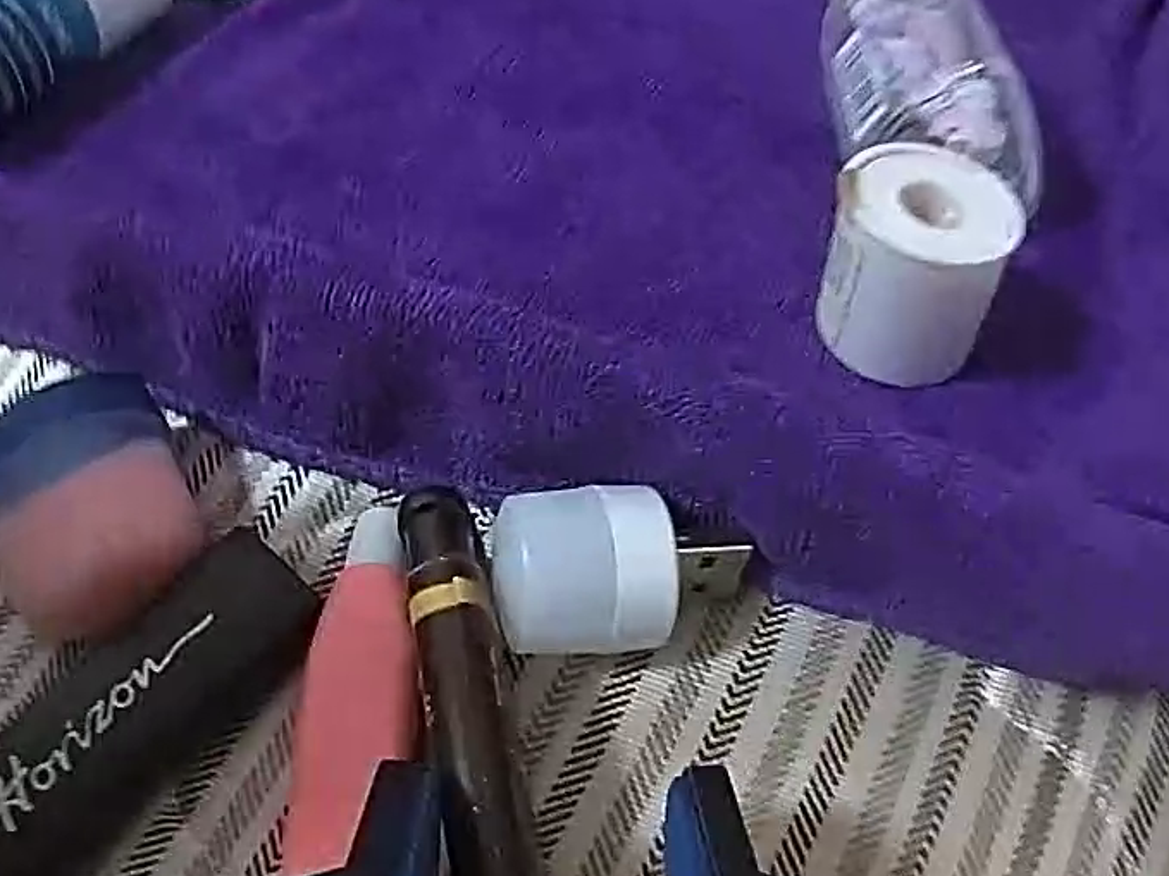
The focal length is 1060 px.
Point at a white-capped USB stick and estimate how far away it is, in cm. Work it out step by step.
Location: (593, 572)
Opposite edges: (493, 573), (751, 565)
Span in the image = sqrt((751 - 493)^2 + (573 - 565)^2) = 258 px
Real span ≈ 3.7 cm
Distance = focal length * real span / span in the image = 1060 * 3.7 / 258 = 15.2 cm
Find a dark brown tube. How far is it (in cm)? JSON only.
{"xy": [489, 804], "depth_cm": 12.1}
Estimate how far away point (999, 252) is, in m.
0.148
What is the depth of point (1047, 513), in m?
0.120
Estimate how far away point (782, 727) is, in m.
0.146
